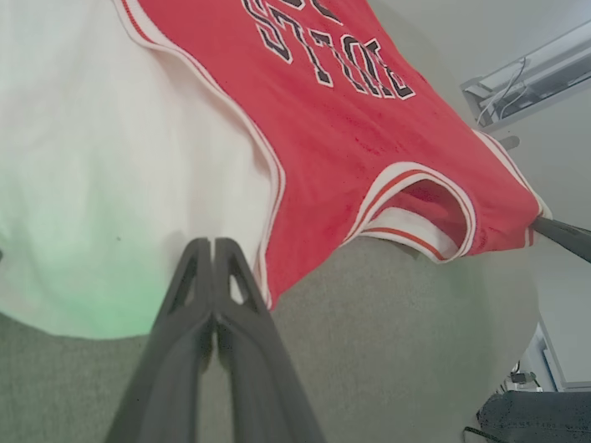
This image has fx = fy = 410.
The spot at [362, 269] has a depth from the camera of 263 mm.
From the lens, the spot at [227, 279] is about 87 mm away.
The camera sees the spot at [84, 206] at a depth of 121 mm.
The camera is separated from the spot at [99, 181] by 124 mm.
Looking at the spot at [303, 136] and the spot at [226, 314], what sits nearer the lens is the spot at [226, 314].
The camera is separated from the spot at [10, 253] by 114 mm.
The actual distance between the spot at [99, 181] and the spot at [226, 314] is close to 74 mm.
